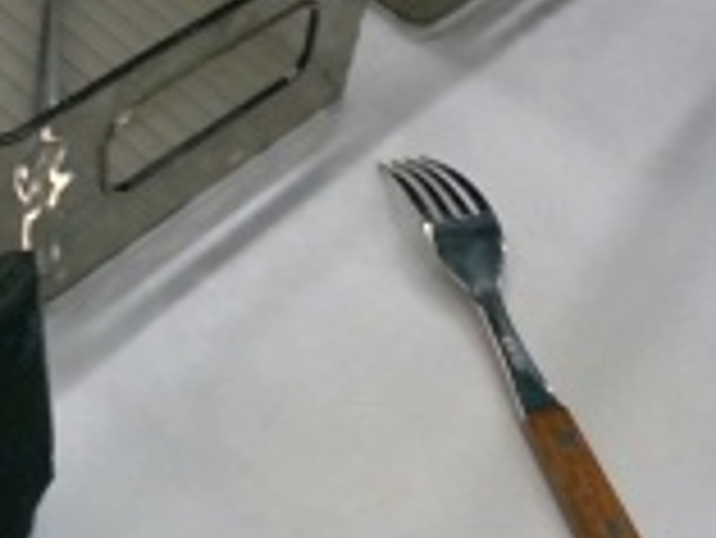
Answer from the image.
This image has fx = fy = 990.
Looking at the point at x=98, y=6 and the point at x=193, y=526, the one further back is the point at x=98, y=6.
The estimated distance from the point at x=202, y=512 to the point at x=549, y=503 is 94mm.
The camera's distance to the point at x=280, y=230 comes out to 314mm.
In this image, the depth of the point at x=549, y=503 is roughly 274mm.
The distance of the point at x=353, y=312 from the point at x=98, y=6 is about 153mm.
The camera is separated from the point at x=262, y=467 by 266mm.
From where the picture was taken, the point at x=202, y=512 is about 255mm away.
